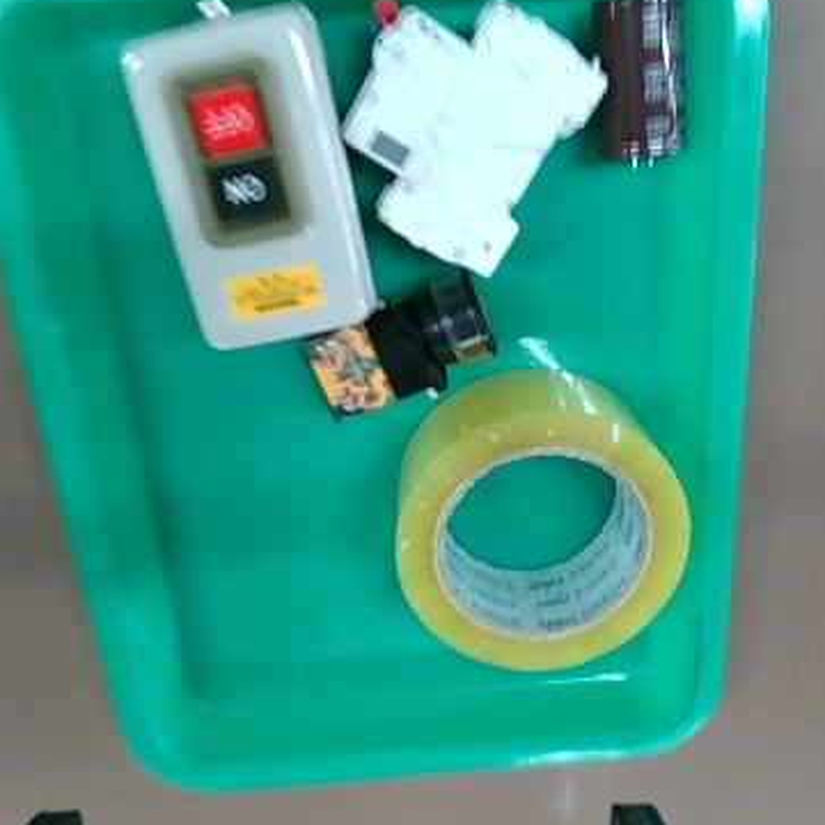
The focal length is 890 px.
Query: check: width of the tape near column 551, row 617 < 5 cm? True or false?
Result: false
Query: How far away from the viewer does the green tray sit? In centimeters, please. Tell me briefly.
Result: The camera sees the green tray at a depth of 37.6 cm.
